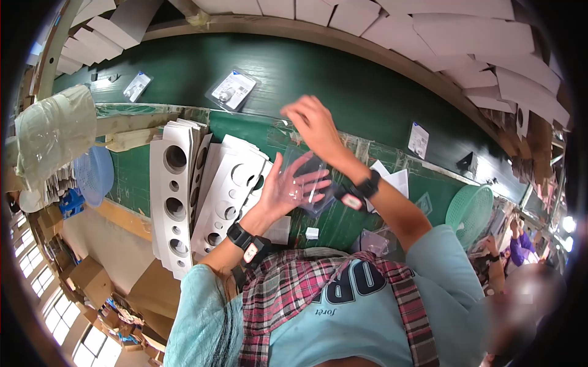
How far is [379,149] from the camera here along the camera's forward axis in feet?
1.525

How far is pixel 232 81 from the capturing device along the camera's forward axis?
16.06 inches

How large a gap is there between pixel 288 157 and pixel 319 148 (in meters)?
0.165

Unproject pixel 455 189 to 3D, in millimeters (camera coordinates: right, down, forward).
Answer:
(612, 51, 502)

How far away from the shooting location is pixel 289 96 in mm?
474

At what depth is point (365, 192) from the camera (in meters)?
0.324

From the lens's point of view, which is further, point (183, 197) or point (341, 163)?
point (183, 197)

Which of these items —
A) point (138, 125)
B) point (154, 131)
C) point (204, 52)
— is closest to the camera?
point (138, 125)

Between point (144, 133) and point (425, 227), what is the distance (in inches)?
22.75

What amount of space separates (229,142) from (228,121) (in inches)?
2.21

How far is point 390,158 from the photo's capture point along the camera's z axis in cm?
47.2

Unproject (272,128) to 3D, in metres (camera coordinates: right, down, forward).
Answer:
(-0.045, -0.116, 0.453)

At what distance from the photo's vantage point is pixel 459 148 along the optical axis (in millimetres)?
484

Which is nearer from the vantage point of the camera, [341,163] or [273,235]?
[341,163]

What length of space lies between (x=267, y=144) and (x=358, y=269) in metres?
0.348

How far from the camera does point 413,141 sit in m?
0.443

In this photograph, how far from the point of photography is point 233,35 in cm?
40.3

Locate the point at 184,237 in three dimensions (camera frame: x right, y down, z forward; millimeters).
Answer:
(-250, 146, 376)

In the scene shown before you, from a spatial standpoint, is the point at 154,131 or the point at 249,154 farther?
the point at 249,154

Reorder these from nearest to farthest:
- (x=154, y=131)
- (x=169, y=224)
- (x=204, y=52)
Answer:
(x=154, y=131)
(x=169, y=224)
(x=204, y=52)

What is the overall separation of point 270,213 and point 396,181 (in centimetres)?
38.1

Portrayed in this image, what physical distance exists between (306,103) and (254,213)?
0.224m

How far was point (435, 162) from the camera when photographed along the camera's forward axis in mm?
495
